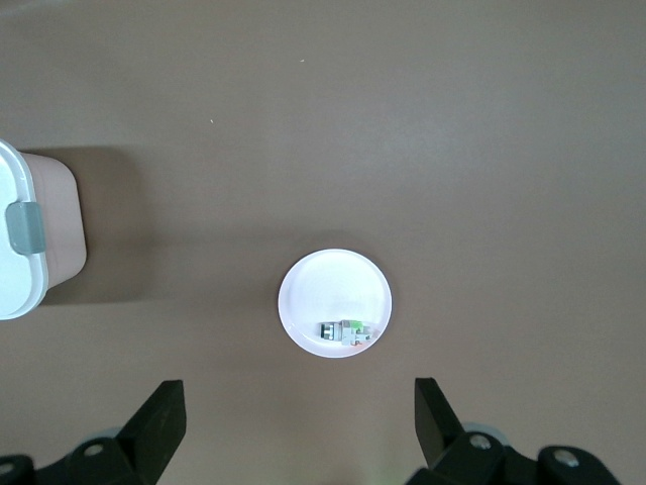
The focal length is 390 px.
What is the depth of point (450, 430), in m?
0.114
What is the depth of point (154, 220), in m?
0.636
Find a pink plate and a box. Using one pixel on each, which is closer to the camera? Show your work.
Pink plate: at (333, 287), depth ≈ 64.4 cm
Box: at (25, 253), depth ≈ 48.5 cm
Compare the depths: 48.5 < 64.4
Answer: box
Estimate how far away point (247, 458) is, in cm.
70.3
